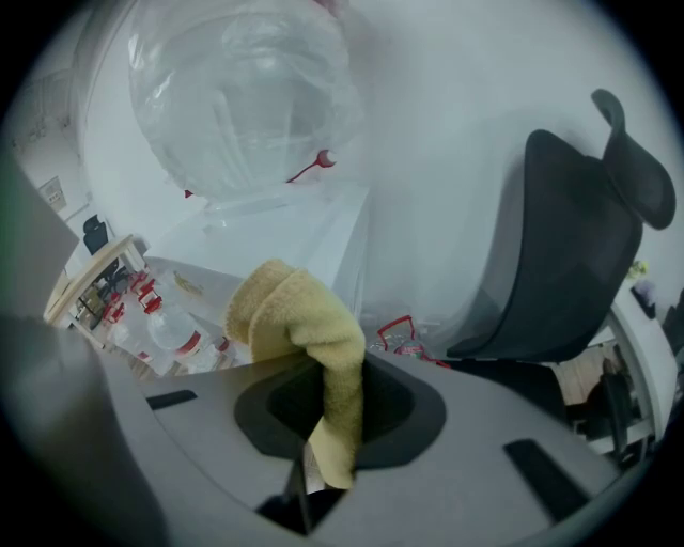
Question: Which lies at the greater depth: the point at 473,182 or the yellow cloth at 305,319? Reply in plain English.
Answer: Ranking the point at 473,182 and the yellow cloth at 305,319 by depth, the farther comes out as the point at 473,182.

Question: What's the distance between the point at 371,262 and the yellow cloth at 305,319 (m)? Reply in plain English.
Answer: The yellow cloth at 305,319 lies at a distance from the point at 371,262 of about 0.325 m.

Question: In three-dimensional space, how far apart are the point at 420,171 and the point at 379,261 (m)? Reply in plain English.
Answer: From the point at 420,171 to the point at 379,261 it is 0.212 m.

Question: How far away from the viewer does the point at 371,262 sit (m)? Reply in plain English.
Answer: The point at 371,262 sits 0.389 m from the camera.

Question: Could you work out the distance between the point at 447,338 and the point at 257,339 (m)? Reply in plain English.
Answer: The estimated distance from the point at 257,339 to the point at 447,338 is 0.638 m.

